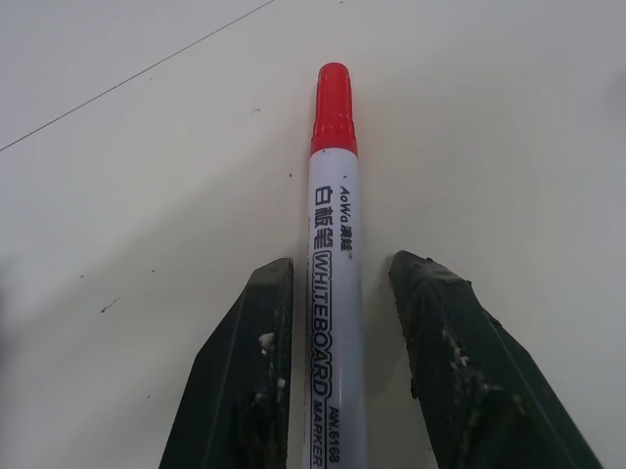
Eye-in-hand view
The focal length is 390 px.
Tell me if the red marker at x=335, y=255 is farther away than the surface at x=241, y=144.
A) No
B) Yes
A
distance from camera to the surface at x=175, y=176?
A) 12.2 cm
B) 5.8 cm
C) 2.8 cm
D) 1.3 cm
A
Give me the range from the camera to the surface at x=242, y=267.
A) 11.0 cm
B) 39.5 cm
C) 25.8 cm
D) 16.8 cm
A
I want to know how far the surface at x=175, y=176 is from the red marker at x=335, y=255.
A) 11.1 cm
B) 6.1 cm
B
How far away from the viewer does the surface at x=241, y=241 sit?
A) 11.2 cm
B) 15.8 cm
A
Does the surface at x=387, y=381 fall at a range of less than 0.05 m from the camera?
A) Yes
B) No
B
